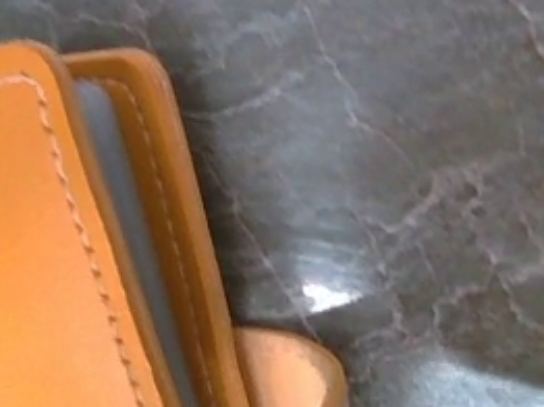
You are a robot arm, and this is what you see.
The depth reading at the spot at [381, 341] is 10.8 cm.
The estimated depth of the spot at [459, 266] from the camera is 9.9 cm.
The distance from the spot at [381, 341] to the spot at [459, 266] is 1.6 cm.
